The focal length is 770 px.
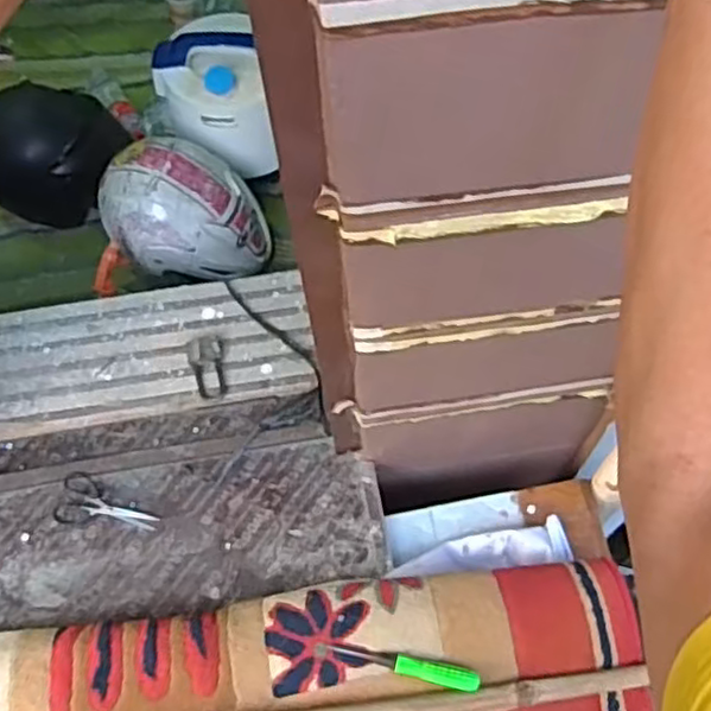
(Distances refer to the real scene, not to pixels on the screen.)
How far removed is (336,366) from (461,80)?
1.380ft

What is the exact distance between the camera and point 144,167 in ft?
4.71

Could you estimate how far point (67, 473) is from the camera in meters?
1.11

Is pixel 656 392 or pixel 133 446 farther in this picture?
pixel 133 446

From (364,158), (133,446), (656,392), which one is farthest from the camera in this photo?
(133,446)

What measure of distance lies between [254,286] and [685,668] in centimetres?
108.1

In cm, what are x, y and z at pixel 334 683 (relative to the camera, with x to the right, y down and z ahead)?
(-2.1, 37.8, 86.9)

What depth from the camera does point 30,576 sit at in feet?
3.38

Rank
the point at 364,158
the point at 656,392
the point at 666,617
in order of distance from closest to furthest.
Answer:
the point at 666,617 → the point at 656,392 → the point at 364,158

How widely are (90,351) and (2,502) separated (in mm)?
254

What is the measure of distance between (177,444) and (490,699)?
21.84 inches

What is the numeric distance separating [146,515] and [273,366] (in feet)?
0.93

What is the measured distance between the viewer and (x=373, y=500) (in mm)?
1071

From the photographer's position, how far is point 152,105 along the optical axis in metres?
1.84

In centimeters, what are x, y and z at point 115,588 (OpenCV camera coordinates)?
(-31.1, 31.0, 102.2)

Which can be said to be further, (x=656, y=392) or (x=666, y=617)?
(x=656, y=392)

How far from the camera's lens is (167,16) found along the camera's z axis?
2.07 m

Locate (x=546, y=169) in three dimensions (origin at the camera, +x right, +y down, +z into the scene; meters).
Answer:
(0.145, -0.137, 0.573)

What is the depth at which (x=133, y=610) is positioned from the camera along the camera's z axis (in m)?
1.01

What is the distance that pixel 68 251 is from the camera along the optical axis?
165.3cm

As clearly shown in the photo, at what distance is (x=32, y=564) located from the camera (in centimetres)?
103.8

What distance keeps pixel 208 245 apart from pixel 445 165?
984 millimetres
